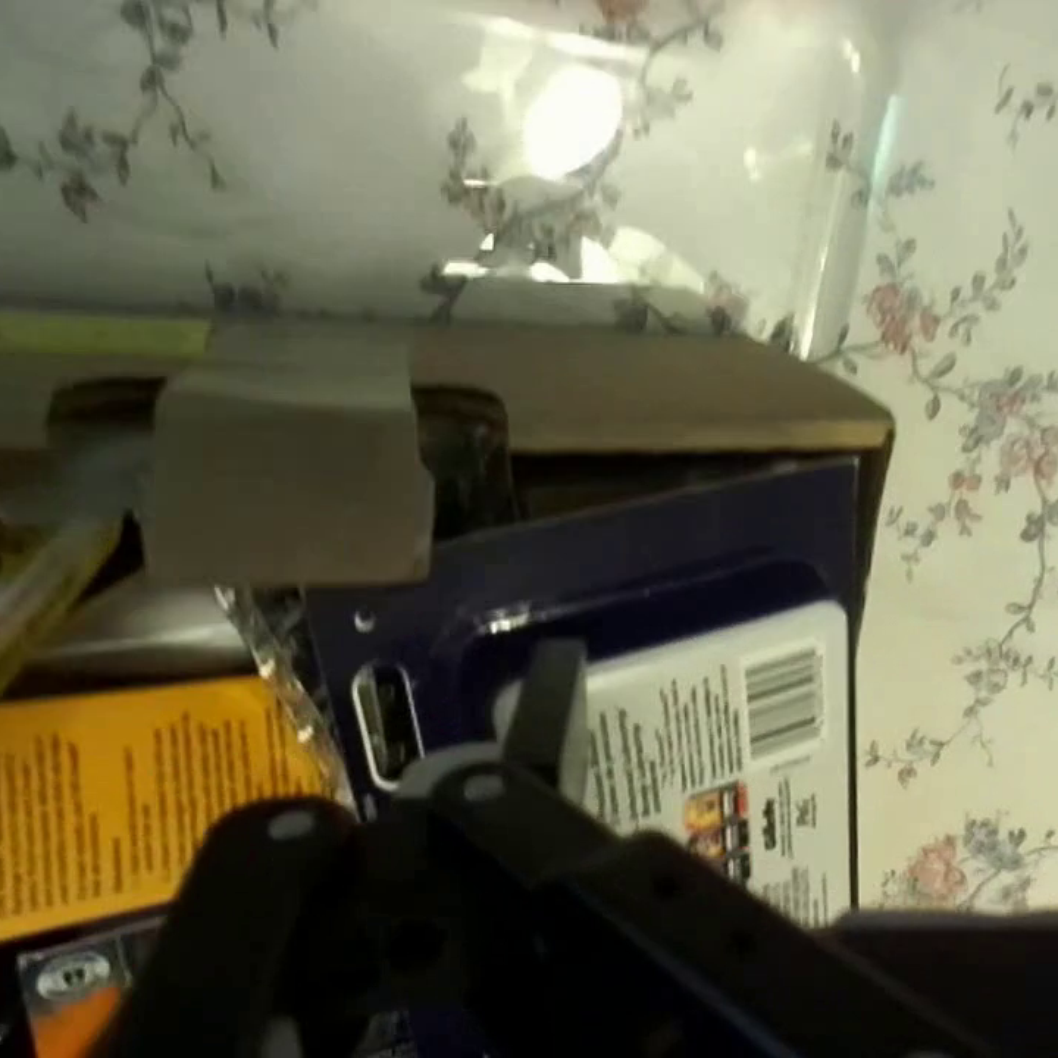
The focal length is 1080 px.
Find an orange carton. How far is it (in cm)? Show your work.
Pixel: (131, 795)
Edges: (39, 700), (74, 926)
Size in pixels = sqrt((74 - 39)^2 + (926 - 700)^2) = 229 px
Real size ≈ 4.6 cm
Depth = focal length * real size / size in pixels = 1080 * 4.6 / 229 = 21.7 cm
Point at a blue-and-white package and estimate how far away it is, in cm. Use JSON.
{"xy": [688, 735], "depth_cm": 24.2}
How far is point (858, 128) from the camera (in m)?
0.33
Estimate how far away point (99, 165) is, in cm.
27.4
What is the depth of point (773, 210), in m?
0.33
